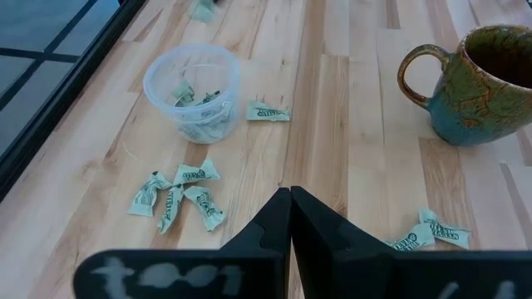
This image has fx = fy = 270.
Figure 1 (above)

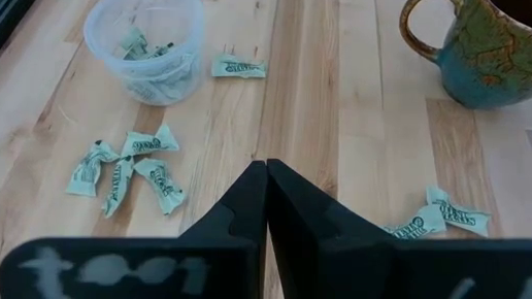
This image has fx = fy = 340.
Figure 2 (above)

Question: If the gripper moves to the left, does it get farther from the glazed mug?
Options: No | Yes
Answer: Yes

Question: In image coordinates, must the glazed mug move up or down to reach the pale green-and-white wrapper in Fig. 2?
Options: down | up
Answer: down

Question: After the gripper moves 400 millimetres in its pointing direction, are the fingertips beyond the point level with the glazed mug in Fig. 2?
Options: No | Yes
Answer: Yes

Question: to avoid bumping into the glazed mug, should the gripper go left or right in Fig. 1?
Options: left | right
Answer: left

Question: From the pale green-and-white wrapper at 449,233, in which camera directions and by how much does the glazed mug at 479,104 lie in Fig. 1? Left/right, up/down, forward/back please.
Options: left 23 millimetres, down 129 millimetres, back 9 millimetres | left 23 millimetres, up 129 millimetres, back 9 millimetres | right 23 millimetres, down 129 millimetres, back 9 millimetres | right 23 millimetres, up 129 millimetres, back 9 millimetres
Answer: right 23 millimetres, up 129 millimetres, back 9 millimetres

